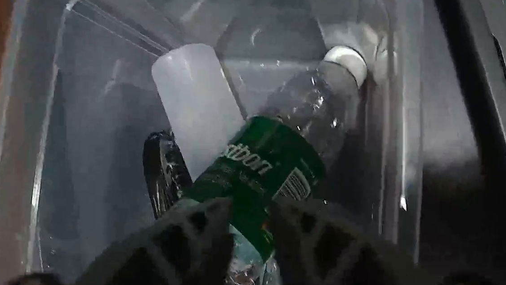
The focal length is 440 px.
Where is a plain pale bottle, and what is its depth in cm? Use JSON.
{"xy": [194, 99], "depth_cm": 32.1}
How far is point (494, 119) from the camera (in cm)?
25.7
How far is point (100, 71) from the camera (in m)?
0.291
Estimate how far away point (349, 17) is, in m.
0.257
